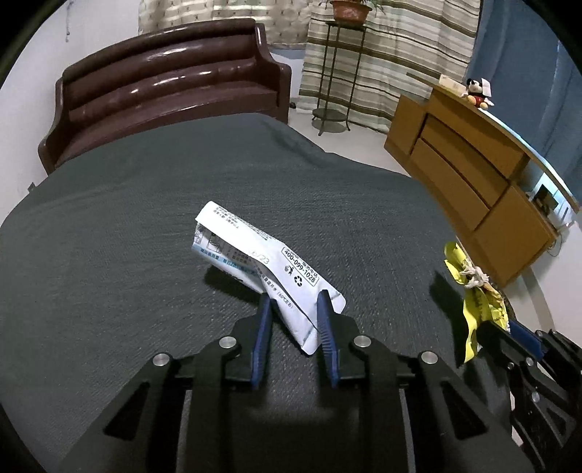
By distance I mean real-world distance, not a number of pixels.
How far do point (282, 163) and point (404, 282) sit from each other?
0.17 metres

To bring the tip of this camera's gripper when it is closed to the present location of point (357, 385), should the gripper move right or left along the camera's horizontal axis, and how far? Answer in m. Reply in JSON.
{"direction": "right", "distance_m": 0.021}

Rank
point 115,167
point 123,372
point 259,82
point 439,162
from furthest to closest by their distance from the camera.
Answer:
point 259,82 → point 439,162 → point 115,167 → point 123,372

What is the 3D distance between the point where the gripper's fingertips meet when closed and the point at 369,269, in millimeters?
62

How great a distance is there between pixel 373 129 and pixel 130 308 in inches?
80.44

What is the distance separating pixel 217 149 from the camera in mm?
266

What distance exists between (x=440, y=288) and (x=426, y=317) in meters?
0.03

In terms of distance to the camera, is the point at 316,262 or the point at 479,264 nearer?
the point at 316,262

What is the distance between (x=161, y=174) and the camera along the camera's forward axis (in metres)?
0.21

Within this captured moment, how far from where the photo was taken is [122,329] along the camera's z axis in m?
0.11

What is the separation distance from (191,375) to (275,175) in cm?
19.1

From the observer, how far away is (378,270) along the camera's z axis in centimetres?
15.5

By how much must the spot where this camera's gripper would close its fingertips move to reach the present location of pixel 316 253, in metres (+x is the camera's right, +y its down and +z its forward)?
(0.016, -0.028, 0.029)

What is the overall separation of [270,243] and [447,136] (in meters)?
1.27

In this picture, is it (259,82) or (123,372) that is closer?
(123,372)

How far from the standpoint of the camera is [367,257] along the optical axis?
16.1 cm

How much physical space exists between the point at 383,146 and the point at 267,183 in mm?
1639

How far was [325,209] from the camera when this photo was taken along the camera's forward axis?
0.19 metres

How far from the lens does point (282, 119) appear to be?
1.43 meters

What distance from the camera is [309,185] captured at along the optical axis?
208 mm

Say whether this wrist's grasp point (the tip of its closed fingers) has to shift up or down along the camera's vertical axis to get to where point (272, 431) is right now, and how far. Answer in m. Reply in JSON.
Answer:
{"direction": "down", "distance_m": 0.064}

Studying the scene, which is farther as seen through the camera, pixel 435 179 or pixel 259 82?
pixel 259 82

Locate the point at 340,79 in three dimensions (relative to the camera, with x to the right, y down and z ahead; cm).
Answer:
(36.2, -130.7, 138.9)

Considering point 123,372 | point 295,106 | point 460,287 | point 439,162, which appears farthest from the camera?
point 295,106

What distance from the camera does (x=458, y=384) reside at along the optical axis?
4.6 centimetres

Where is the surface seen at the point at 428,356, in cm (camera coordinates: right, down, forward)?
(4.6, 3.9, 6.0)

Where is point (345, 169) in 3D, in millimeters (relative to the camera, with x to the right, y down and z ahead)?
(59, -87, 244)
